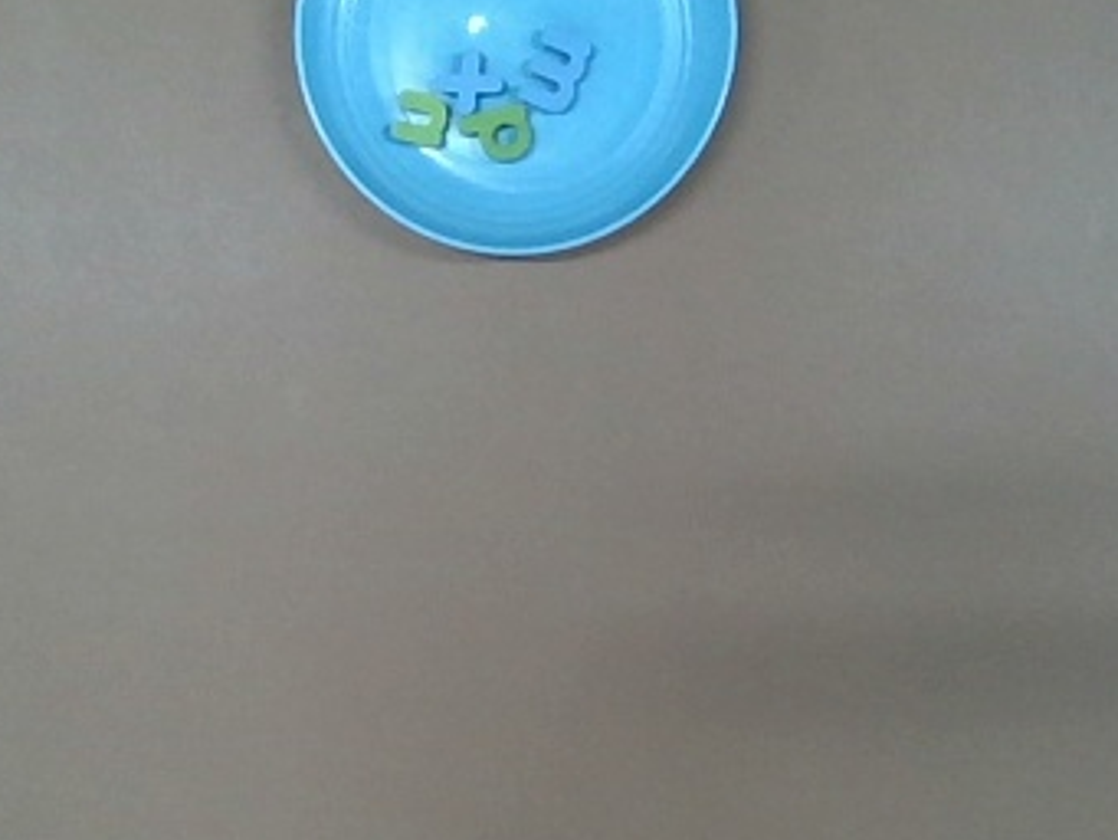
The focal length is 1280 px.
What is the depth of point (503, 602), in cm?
62.3
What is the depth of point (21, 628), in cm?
62.7
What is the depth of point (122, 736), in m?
0.632
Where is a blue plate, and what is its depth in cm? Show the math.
Position in the image: (516, 14)
Edge pixels: (296, 31), (736, 31)
Size in the image = 736 - 296 = 440 px
Real size ~ 20.0 cm
Distance = focal length * real size / size in the image = 1280 * 20.0 / 440 = 58.2 cm
